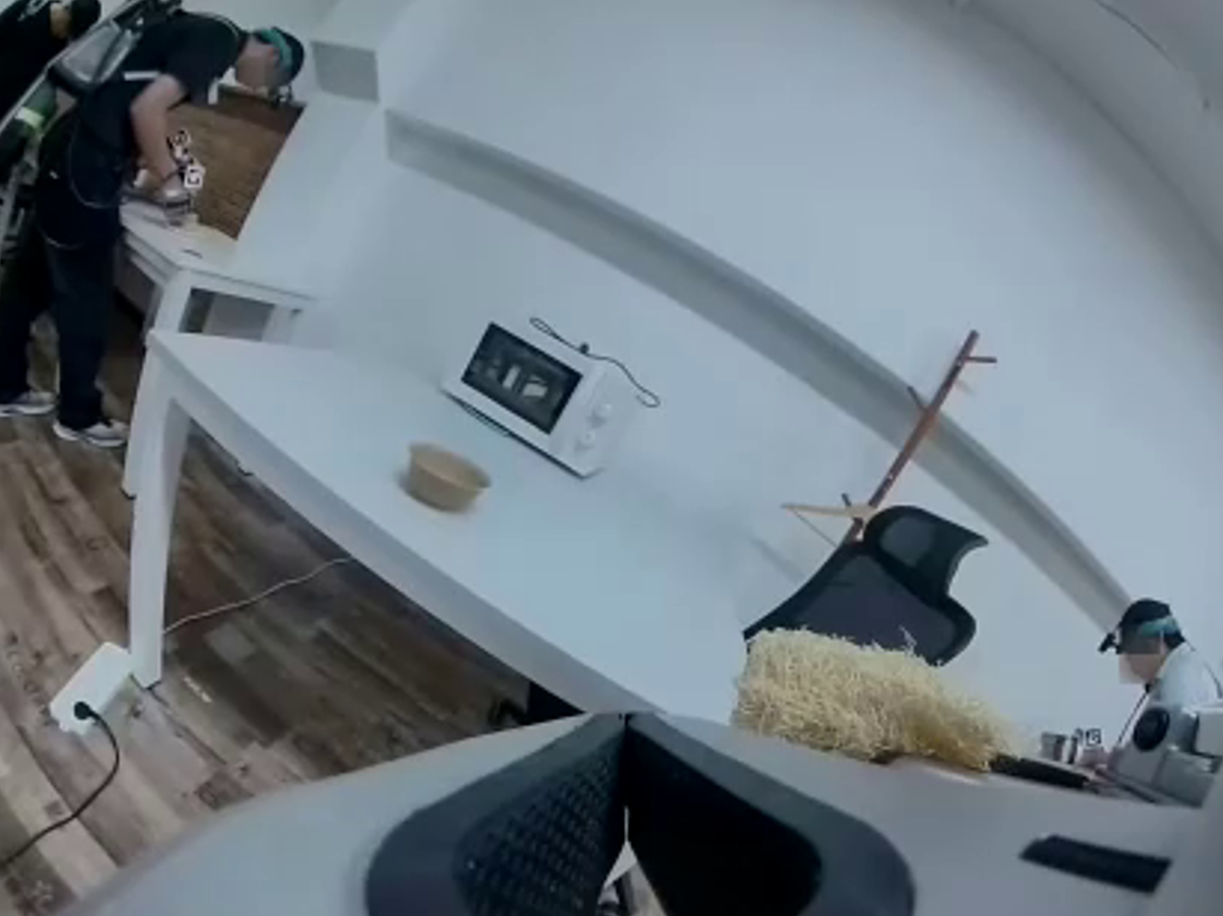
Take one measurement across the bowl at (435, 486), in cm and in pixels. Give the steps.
Real span: about 9.0 cm
Opposite edges: (409, 465), (478, 494)
Apparent span = sqrt((478 - 409)^2 + (494 - 465)^2) = 75 px
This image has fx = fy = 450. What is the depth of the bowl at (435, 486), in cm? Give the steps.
Depth = focal length * real span / apparent span = 450 * 9.0 / 75 = 54.0 cm
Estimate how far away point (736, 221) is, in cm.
119.4
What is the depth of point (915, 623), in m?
0.830
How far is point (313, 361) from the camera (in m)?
0.733
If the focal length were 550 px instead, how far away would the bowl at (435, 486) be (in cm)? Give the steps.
Depth = focal length * real span / apparent span = 550 * 9.0 / 75 = 66.0 cm
